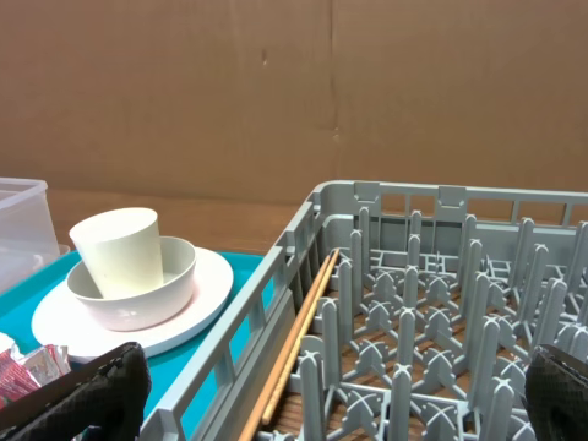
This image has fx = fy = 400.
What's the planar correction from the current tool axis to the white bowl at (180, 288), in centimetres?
Left by 15.0 centimetres, down by 14.7 centimetres
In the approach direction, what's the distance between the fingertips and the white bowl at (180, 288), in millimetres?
About 245 millimetres
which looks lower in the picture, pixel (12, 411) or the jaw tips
Pixel (12, 411)
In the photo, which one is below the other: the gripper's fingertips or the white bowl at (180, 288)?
The gripper's fingertips
